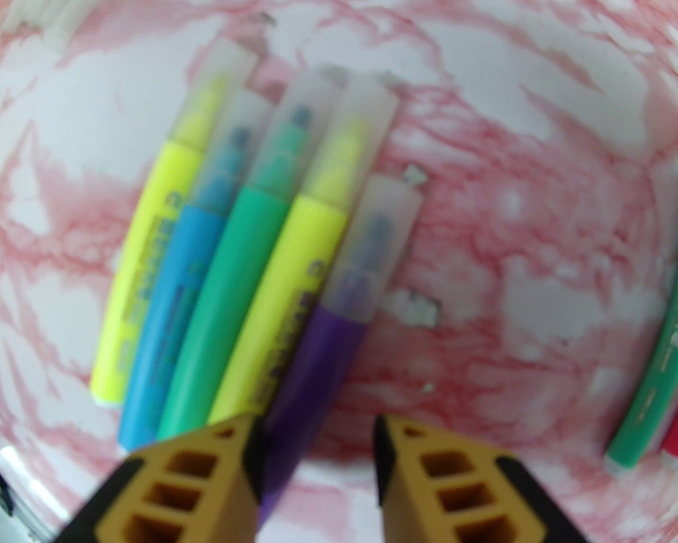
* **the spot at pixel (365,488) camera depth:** 4.2 inches
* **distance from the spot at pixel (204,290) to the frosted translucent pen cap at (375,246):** 1.9 inches
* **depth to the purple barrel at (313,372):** 3.7 inches
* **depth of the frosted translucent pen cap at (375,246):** 3.6 inches
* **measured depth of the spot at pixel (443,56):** 3.7 inches
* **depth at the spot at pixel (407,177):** 3.9 inches
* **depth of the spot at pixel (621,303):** 3.5 inches
